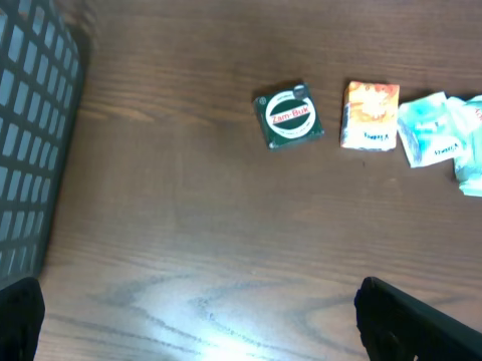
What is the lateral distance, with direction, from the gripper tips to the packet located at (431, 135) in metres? right by 0.255 metres
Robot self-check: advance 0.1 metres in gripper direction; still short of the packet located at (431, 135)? yes
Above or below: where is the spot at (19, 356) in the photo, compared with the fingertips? below
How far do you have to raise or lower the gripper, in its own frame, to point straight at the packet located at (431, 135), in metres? down by 0.038 metres
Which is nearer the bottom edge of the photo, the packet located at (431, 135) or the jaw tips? the jaw tips
